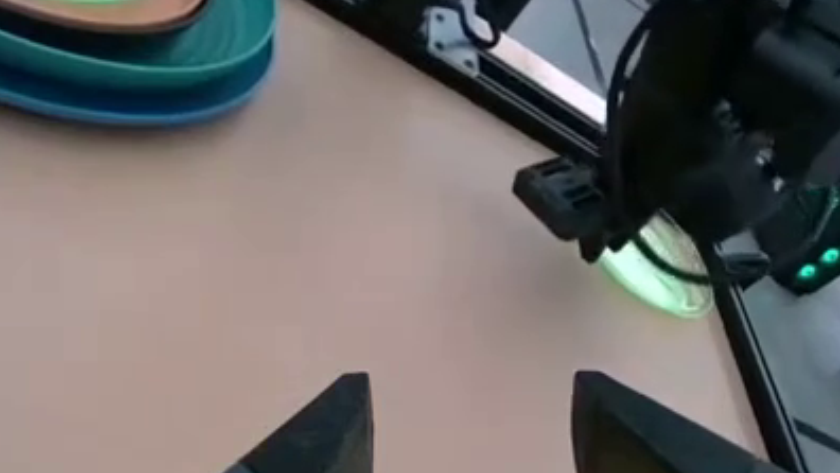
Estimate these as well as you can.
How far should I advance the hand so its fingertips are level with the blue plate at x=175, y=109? 10 in.
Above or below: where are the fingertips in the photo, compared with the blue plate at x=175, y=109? Below.
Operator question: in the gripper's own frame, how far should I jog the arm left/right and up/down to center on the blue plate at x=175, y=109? Left by 5 in; up by 1 in.
